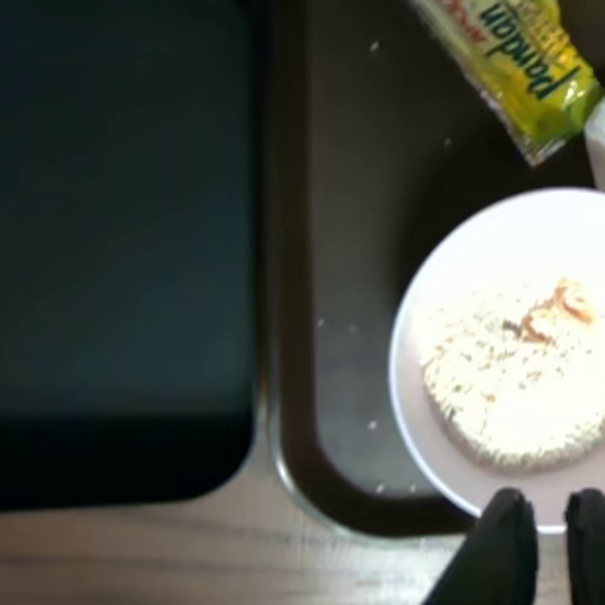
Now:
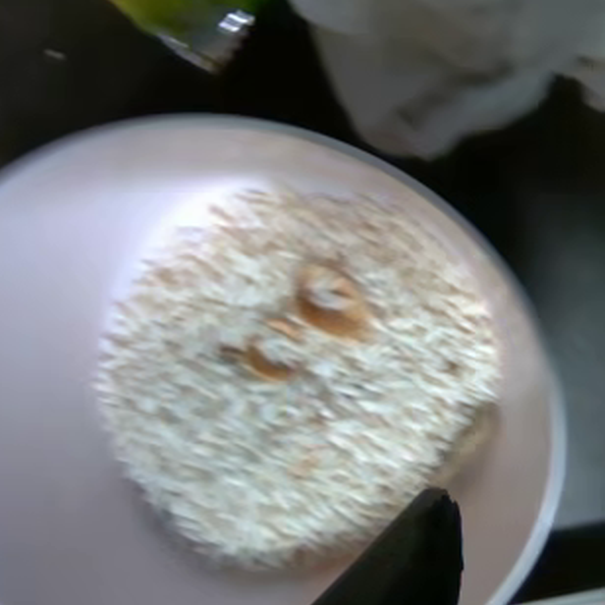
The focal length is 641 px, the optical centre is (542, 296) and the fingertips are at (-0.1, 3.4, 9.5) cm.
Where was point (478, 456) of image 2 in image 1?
out of view
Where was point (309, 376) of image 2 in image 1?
[555, 345]
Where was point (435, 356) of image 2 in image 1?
out of view
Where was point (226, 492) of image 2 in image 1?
[494, 409]
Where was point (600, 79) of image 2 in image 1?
out of view
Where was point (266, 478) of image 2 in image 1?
[519, 405]
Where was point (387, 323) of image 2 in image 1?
[601, 322]
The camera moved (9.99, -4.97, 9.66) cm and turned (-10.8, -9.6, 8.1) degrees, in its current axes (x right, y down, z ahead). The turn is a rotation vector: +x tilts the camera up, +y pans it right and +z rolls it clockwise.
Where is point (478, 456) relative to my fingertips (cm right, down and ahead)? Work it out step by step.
Same point in image 1: out of view, so can't triangulate
Depth by eye ≈ 15.6 cm
Right of the camera = (x − centre x) × depth ÷ focal length = (478 − 542) × 15.6 ÷ 641 = -1.6 cm
Down from the camera = (y − centre y) × depth ÷ focal length = (456 − 296) × 15.6 ÷ 641 = 3.9 cm
Offset = (right, down, depth) − fingertips = (-1.6, 3.9, 15.6) − (-0.1, 3.4, 9.5) = (-1.5, 0.5, 6.1) cm
If I closed now, would that point be between the fingertips? no
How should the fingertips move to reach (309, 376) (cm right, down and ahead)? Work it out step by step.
Same point in image 1: (555, 345)
Lens distortion: small
With the camera's turn undone = (555, 345) rotated by (10.8, 9.6, -8.1) degrees = (662, 214)
Disparity in x = 662 − 309 = 353 px
Pixels from centre = 662 − 542 = 120 px
Depth = (focal length × move right − pixels from centre × move ahead) ÷ disparity = (641 × 9.99 − 120 × 9.66) ÷ 353 = (6403.59 − 1159.2) ÷ 353 = 5244.39 ÷ 353 = 14.9 cm
Right of the camera = (x − centre x) × depth ÷ focal length = (309 − 542) × 14.9 ÷ 641 = -5.4 cm
Down from the camera = (y − centre y) × depth ÷ focal length = (376 − 296) × 14.9 ÷ 641 = 1.9 cm
Offset = (right, down, depth) − fingertips = (-5.4, 1.9, 14.9) − (-0.1, 3.4, 9.5) = (-5.3, -1.5, 5.4) cm
If I closed now, would that point be between the fingertips? no
